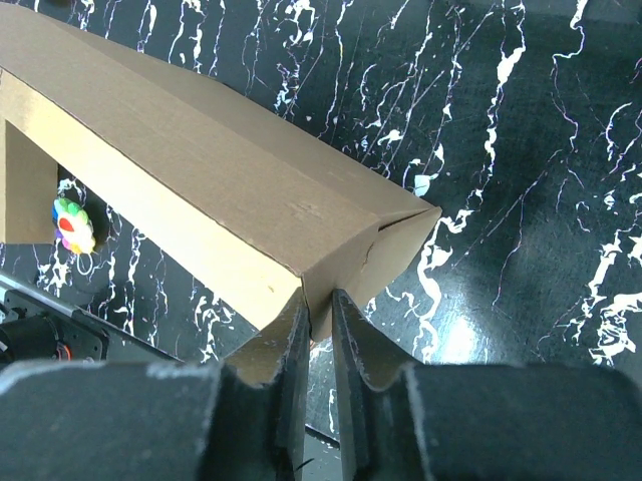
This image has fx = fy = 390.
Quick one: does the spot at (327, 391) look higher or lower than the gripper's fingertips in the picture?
Lower.
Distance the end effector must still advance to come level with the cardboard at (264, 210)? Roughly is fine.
3 cm.
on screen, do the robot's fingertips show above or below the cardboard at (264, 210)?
Below.
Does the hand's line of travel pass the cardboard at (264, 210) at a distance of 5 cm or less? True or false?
True.
